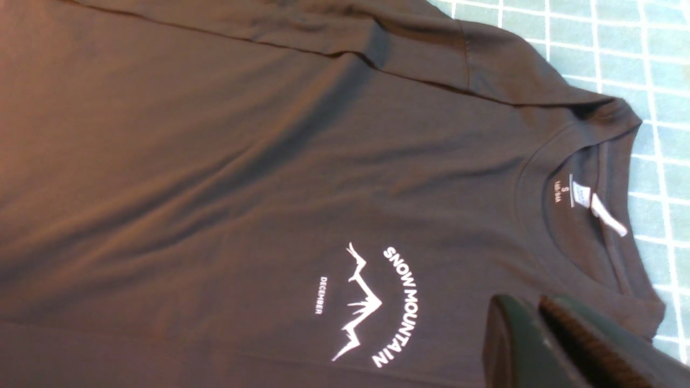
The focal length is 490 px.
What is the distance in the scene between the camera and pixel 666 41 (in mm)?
486

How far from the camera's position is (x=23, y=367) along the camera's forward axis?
1.107 ft

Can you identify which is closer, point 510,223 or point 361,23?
point 510,223

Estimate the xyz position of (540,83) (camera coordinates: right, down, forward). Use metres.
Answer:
(0.166, -0.107, 0.440)

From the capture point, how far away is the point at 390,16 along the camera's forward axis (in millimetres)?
472

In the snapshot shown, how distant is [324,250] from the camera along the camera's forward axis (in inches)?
14.92

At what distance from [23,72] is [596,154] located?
521 millimetres

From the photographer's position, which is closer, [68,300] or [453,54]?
[68,300]

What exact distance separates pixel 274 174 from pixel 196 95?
111 mm

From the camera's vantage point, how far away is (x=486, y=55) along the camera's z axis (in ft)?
1.510

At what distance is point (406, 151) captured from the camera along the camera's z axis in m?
0.420

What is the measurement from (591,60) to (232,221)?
37.1 centimetres

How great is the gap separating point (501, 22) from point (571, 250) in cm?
24.7

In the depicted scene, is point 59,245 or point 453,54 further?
point 453,54

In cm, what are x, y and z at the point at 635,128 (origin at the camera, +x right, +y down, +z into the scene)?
(24.7, -6.6, 43.5)

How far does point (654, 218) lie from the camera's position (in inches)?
15.83

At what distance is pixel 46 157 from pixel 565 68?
0.473 metres

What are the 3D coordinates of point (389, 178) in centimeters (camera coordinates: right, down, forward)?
(2.9, -2.0, 40.8)

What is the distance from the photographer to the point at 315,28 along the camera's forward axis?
47.6 cm

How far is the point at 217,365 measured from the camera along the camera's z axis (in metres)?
0.339

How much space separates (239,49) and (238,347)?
278mm
